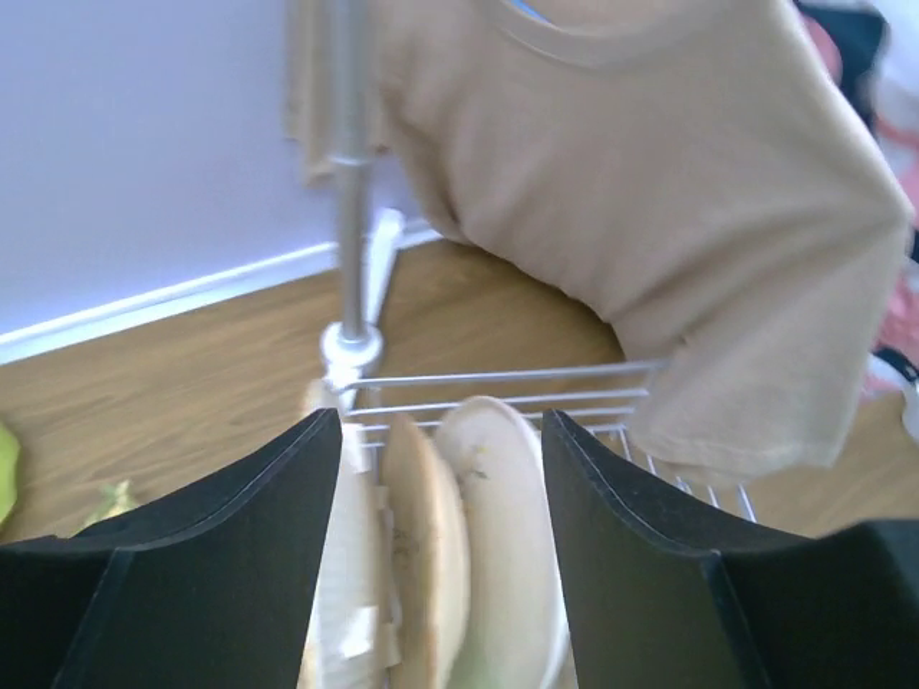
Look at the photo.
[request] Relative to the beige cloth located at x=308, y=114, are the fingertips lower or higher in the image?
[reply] Lower.
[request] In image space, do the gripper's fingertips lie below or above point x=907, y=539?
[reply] Above.
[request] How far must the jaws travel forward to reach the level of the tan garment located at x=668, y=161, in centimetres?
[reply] 20.3 cm.
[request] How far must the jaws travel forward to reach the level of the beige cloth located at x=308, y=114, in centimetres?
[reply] 38.8 cm.
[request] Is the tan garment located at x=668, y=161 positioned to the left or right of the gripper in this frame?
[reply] Right.
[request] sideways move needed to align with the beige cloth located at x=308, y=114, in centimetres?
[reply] Left 12.8 cm.
